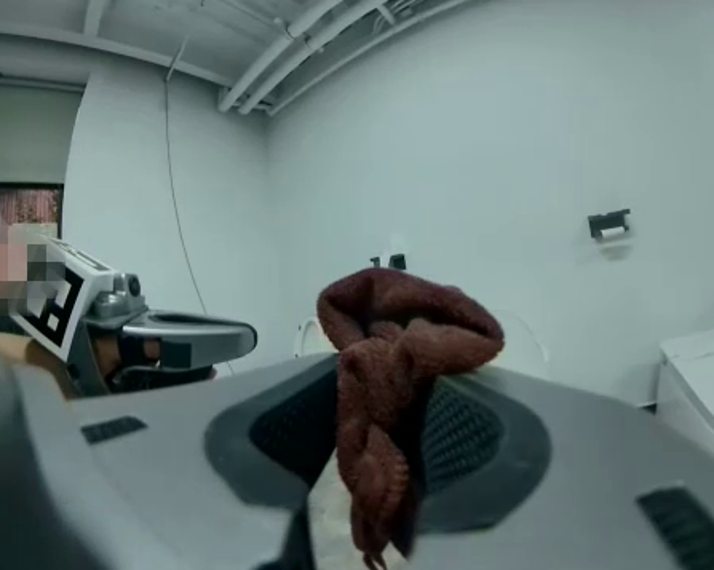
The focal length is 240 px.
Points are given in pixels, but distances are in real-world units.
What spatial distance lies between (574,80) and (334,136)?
4.926 ft

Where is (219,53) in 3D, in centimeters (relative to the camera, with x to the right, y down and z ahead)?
(-116.9, -176.4, 125.1)

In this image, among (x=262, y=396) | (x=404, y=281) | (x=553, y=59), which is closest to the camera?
(x=262, y=396)

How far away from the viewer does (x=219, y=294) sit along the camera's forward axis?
167.6 cm

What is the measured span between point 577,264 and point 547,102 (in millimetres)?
790

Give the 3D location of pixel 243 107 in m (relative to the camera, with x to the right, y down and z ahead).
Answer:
(-0.997, -1.433, 1.595)

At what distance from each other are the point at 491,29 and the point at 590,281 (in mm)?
1442

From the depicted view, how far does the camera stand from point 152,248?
1322 millimetres

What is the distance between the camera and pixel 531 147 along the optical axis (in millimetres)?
843

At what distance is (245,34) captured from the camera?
1.14 metres

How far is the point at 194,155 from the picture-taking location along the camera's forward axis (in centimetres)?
147.5

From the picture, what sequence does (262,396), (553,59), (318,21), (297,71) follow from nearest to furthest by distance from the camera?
(262,396)
(553,59)
(318,21)
(297,71)

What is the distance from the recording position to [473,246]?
1.13m

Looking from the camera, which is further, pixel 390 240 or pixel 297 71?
pixel 297 71

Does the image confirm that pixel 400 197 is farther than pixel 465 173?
Yes

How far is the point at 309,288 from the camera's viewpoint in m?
1.91

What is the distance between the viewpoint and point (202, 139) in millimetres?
1507

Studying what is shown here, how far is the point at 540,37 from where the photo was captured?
2.005 feet

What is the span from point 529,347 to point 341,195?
137.8cm

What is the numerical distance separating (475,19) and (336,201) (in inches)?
58.16

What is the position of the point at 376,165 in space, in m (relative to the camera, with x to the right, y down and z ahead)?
(0.112, -0.732, 1.356)

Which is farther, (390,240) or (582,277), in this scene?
(390,240)

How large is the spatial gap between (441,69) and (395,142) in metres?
0.52
